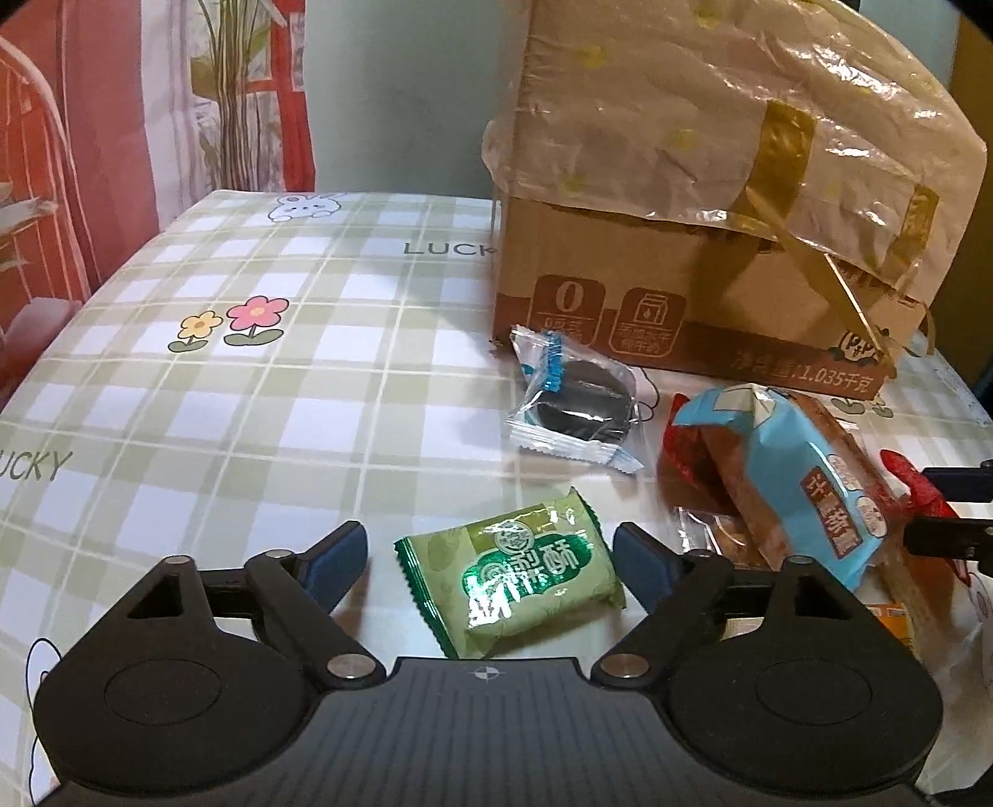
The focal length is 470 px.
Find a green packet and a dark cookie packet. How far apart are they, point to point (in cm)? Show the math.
Green packet: pixel (519, 590), depth ≈ 14.4 cm
Dark cookie packet: pixel (578, 398), depth ≈ 19.8 cm
Offset in the image plane ≈ 7.1 cm
Depth offset = 19.8 - 14.4 = 5.4 cm
Total distance = √(offset in the image plane² + depth offset²) = √(7.1² + 5.4²) = 8.9 cm
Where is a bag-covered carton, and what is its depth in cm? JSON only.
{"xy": [714, 205], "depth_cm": 17.6}
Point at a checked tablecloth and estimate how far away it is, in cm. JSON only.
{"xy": [249, 398], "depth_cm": 21.2}
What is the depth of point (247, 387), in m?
0.217
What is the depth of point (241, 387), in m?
0.217
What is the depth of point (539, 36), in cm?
13.3
